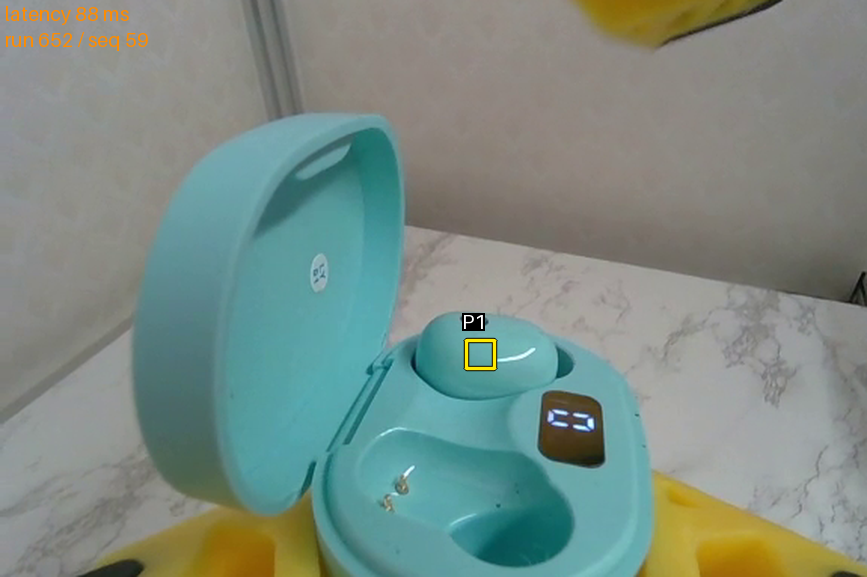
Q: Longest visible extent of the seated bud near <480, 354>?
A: around 2.1 centimetres
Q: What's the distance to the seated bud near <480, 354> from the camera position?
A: around 8.2 centimetres
